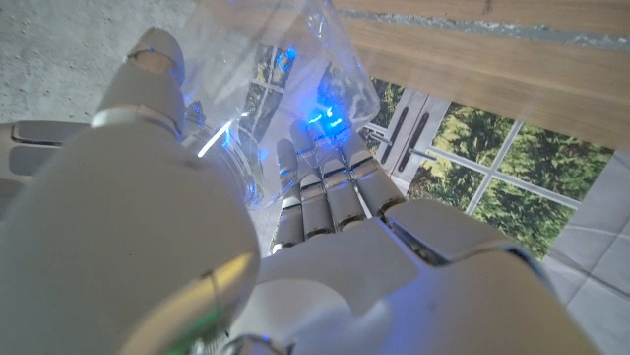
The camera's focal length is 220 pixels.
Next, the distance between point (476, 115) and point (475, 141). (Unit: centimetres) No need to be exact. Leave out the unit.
4
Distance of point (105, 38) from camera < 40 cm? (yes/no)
No
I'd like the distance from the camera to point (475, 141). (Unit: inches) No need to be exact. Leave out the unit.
16
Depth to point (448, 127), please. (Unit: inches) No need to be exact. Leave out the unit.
17
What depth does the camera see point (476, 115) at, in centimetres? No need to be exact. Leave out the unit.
41
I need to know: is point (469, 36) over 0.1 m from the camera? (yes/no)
Yes
